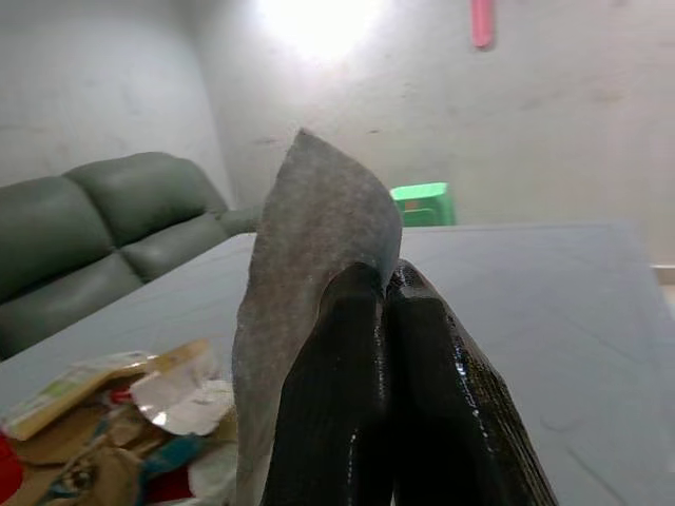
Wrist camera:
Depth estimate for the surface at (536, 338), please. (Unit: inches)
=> 16
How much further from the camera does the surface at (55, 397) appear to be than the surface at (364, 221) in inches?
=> 11
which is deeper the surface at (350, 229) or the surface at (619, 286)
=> surface at (619, 286)
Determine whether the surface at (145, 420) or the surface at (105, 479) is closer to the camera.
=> surface at (105, 479)
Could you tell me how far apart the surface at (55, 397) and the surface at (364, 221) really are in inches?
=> 15
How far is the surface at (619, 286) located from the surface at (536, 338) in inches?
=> 6
